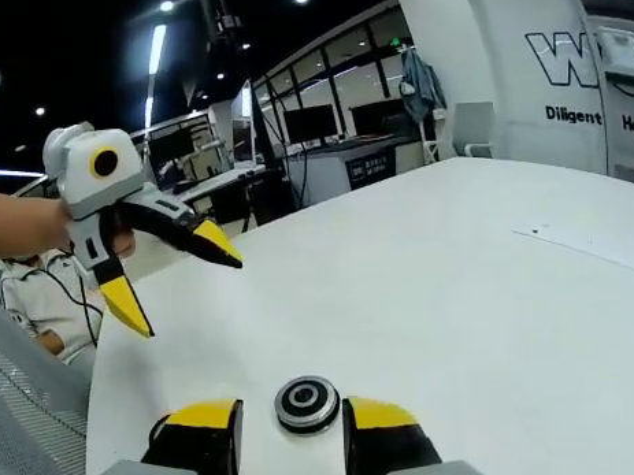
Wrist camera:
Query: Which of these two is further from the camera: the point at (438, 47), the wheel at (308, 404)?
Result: point at (438, 47)
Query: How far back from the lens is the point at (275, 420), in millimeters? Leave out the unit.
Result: 173
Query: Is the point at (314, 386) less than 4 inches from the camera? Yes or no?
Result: no
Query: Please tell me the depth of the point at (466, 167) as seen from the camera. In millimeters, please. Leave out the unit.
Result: 800
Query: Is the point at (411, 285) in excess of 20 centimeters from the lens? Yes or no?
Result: yes
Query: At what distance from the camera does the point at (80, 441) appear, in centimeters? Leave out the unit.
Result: 15.2
